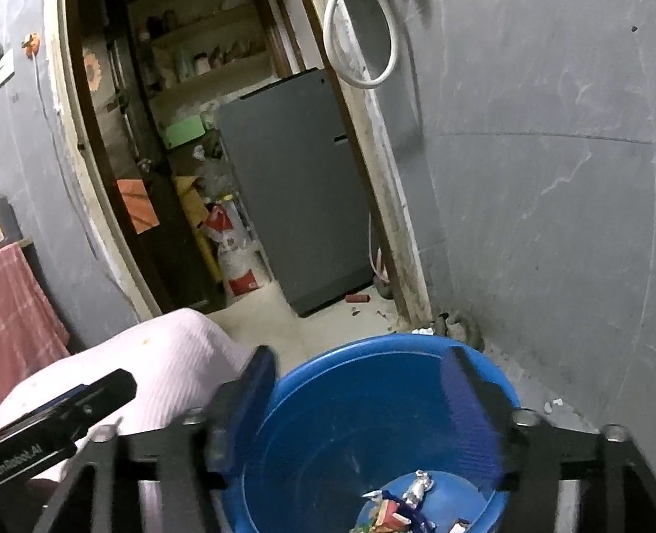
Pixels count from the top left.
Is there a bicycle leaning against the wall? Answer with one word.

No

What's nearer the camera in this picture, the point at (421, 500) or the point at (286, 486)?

The point at (286, 486)

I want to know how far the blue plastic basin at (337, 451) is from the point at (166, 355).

About 9.8 inches

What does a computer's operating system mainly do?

Manages hardware and runs programs

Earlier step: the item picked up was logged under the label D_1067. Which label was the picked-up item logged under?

It was logged under the label D_1067.

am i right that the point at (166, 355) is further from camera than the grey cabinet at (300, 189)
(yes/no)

No

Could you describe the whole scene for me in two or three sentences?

A gripper is held over a round blue tub that has a few small wrappers or scraps at the bottom. Behind it, an open doorway leads to a cluttered room with shelves, bags and a large grey appliance or cabinet. The walls on this side are grey and scuffed, and pale pink ribbed fabric is visible at the left.

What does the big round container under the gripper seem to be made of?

Blue plastic

